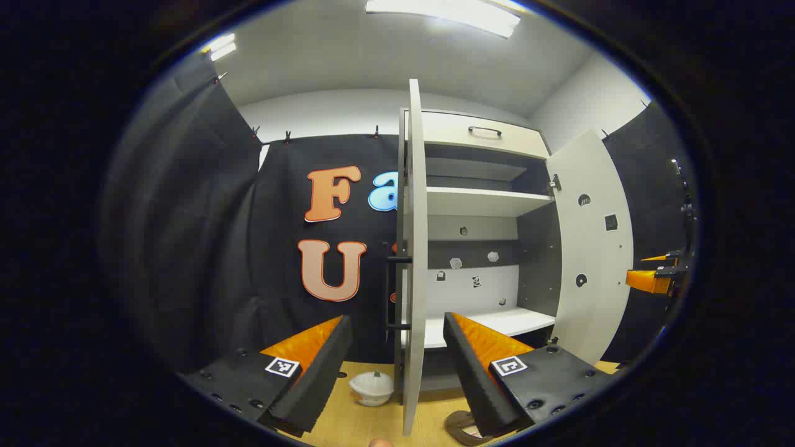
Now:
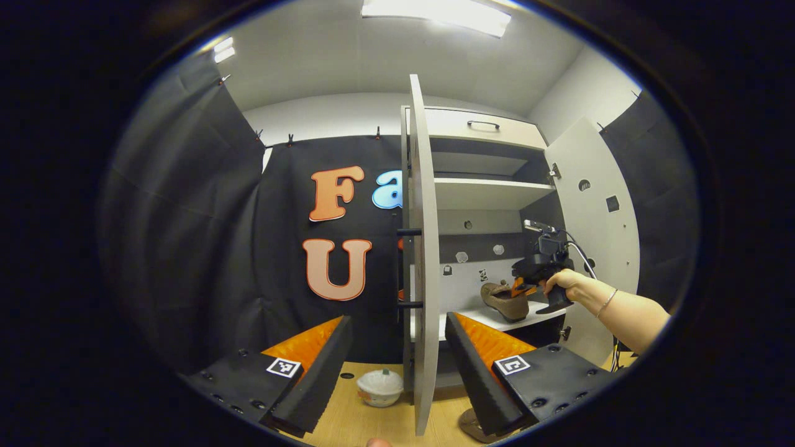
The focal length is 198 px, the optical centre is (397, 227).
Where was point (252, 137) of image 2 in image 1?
[248, 134]
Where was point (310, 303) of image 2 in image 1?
[305, 303]
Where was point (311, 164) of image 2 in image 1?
[308, 162]
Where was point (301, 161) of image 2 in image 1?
[298, 159]
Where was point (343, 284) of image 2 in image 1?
[338, 285]
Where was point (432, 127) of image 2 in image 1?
[430, 133]
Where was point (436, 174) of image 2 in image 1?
[431, 181]
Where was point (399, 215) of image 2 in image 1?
[394, 219]
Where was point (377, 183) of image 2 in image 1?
[373, 184]
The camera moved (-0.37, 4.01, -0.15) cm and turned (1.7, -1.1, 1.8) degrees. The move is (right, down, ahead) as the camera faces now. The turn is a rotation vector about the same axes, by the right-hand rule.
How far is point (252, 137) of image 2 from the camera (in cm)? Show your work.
In image 1: (248, 134)
Lens distortion: too large to triangulate
Depth ≈ 72.1 cm
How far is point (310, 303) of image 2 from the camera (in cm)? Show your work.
In image 1: (305, 303)
Lens distortion: too large to triangulate
Depth ≈ 72.8 cm
